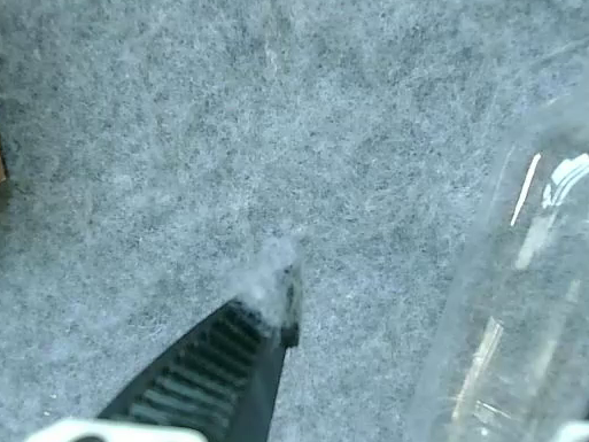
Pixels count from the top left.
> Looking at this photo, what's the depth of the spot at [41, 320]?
About 17.9cm
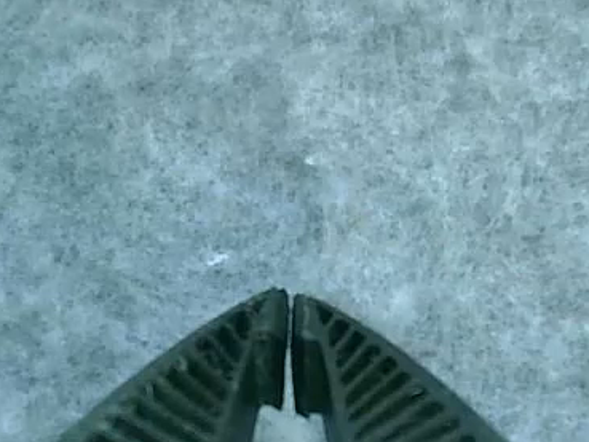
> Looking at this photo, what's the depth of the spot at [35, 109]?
About 16.7cm
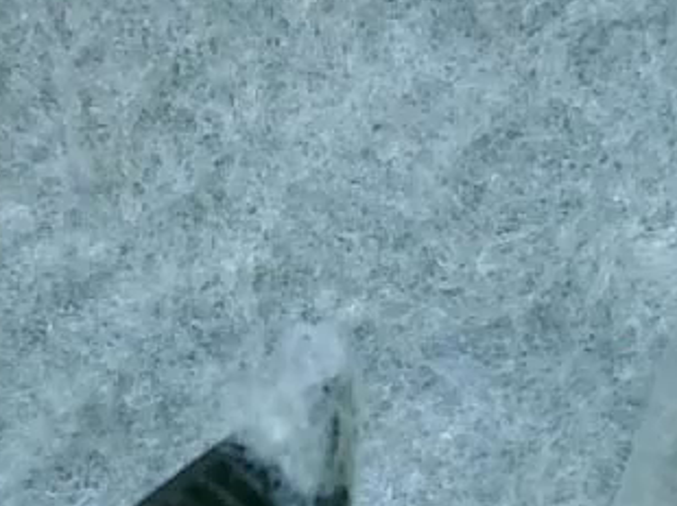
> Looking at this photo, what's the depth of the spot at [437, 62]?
About 13.9cm
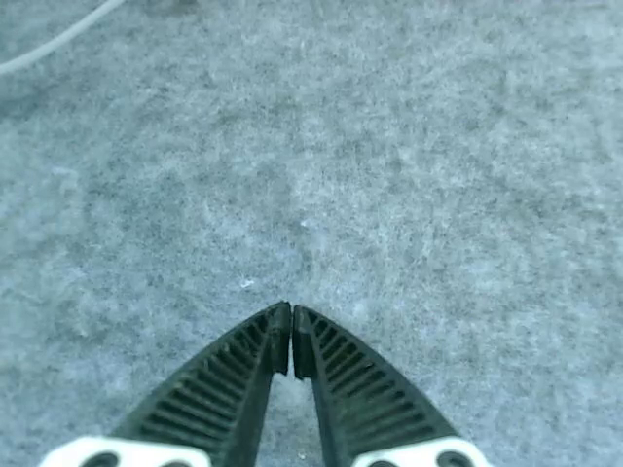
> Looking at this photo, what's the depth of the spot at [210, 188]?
About 16.3cm
